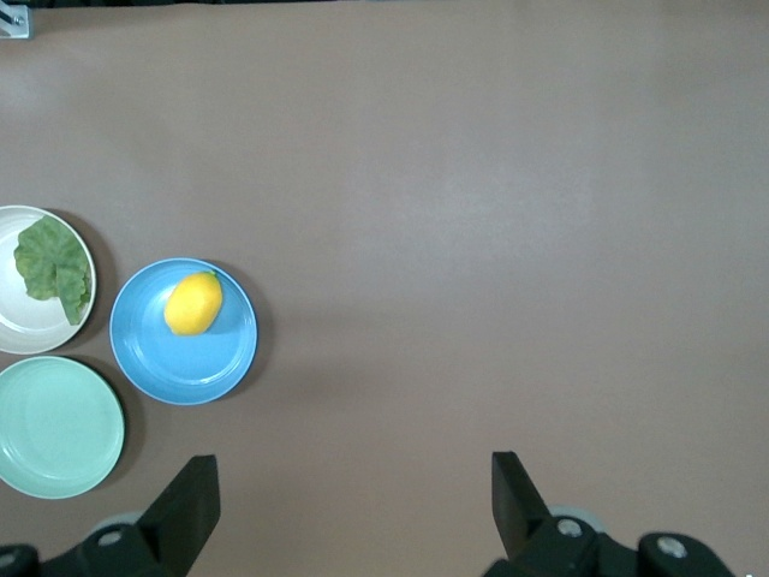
### Tell me the width of the lemon located at (192,303) in the real world.
Somewhere near 66 mm.

### Tell me the width of the blue plate located at (209,362) in the real world.
Somewhere near 199 mm.

### Say how far the blue plate located at (209,362) is from the lemon located at (192,303).
About 102 mm.

